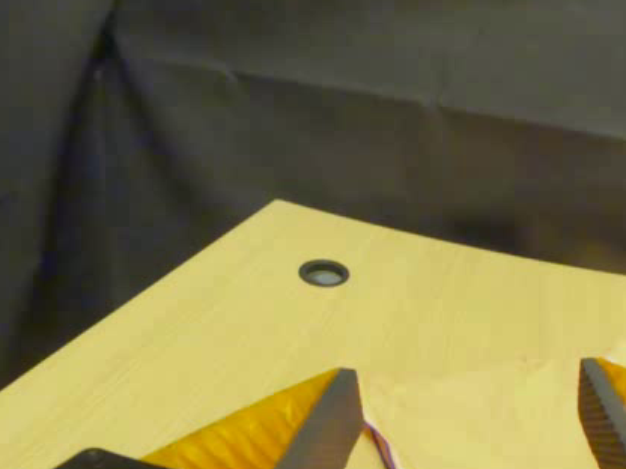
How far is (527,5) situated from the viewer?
0.514 m

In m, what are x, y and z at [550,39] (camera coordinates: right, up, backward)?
(0.298, 0.287, -0.519)

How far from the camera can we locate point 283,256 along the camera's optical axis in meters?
0.588

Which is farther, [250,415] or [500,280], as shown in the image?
[500,280]

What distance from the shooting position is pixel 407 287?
1.755 ft

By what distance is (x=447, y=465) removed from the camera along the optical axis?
0.306 metres

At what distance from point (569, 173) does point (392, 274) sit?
11.45 inches

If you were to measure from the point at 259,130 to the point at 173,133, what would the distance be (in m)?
0.194

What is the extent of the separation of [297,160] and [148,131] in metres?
0.335

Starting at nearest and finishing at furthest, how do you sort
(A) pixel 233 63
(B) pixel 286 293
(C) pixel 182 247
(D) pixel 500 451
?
(D) pixel 500 451
(B) pixel 286 293
(A) pixel 233 63
(C) pixel 182 247

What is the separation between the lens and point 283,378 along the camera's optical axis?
1.296ft

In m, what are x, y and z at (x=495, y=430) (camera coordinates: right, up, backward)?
(0.129, -0.184, -0.337)

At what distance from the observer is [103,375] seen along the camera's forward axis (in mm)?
368

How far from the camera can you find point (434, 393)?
381 millimetres

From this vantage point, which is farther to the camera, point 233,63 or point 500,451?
point 233,63

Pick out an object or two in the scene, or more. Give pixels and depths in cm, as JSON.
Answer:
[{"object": "unfolded sleeve", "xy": [444, 445], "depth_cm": 32.5}]

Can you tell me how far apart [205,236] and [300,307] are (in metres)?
0.477

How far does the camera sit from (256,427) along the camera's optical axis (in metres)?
0.124
